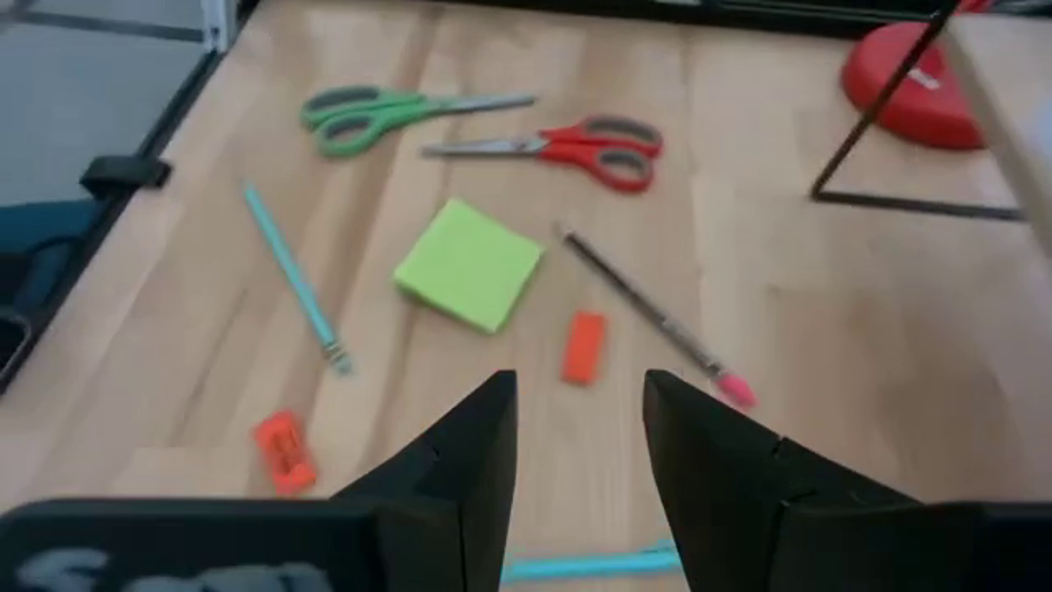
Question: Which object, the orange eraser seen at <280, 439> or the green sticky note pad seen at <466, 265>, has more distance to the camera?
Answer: The green sticky note pad

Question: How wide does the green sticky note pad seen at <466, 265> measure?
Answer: 7.5 centimeters

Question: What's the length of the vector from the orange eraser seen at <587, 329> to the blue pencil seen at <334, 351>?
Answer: 15.9 centimeters

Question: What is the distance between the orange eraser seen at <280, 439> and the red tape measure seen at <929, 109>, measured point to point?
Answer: 54.2 centimeters

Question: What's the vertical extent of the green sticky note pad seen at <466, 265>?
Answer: 1.9 centimeters

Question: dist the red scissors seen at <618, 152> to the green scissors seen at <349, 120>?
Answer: 21.9 centimeters

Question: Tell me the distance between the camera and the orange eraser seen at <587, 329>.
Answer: 34.0 centimeters

